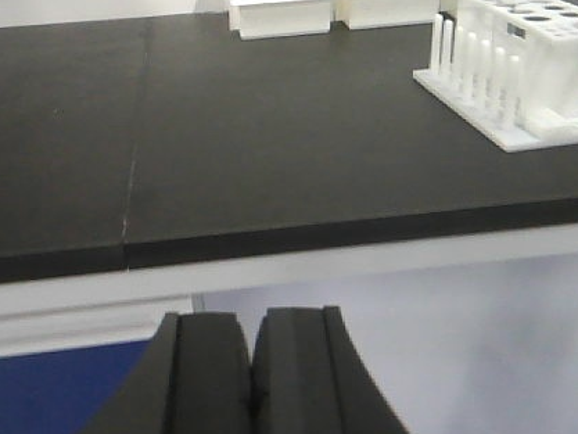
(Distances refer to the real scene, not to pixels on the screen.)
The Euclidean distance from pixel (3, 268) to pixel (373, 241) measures 274 millimetres.
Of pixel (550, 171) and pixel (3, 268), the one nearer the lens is pixel (3, 268).
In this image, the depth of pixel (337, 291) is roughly 1009 millimetres.
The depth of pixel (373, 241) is 524 millimetres.
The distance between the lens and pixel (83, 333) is 550 millimetres.
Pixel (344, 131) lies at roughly 659 millimetres from the camera.
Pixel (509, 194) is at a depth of 537 millimetres.
